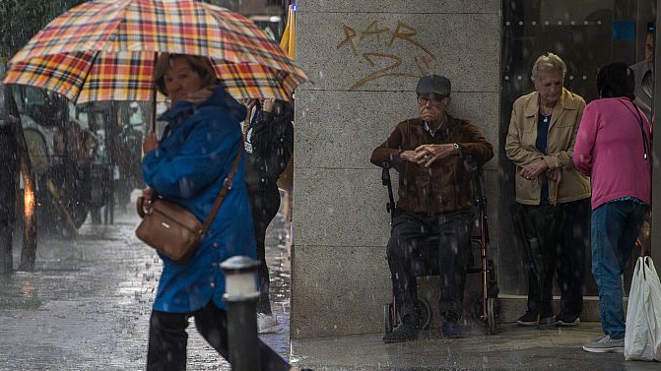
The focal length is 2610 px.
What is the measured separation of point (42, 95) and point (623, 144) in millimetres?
25342

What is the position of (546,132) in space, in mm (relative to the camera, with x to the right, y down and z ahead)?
(1606, -396, 19467)

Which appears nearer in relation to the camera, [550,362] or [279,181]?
[550,362]

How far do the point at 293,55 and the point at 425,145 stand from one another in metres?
1.95

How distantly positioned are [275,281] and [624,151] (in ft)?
39.3

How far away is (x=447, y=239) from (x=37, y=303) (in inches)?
235

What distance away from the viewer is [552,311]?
64.3 feet

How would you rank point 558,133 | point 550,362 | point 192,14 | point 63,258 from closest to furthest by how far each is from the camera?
point 192,14 < point 550,362 < point 558,133 < point 63,258

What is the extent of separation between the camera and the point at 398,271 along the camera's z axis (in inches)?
728

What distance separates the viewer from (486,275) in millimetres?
18651

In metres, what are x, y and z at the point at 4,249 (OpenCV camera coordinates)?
(-3.61, 0.71, 28.96)

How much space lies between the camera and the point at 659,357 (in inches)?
636

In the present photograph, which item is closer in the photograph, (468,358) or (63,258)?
(468,358)

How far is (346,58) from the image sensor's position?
64.2 ft

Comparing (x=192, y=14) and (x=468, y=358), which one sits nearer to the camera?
(x=192, y=14)

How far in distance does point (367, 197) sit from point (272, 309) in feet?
12.8

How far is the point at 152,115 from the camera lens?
12.9 metres

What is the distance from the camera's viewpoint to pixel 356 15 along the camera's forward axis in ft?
64.1

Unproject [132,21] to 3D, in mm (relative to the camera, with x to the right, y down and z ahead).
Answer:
(-879, -730, 11607)

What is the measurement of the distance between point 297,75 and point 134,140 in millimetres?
53122

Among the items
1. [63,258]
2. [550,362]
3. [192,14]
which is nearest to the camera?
[192,14]

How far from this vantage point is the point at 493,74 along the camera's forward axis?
19595 millimetres

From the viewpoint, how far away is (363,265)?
64.4 feet
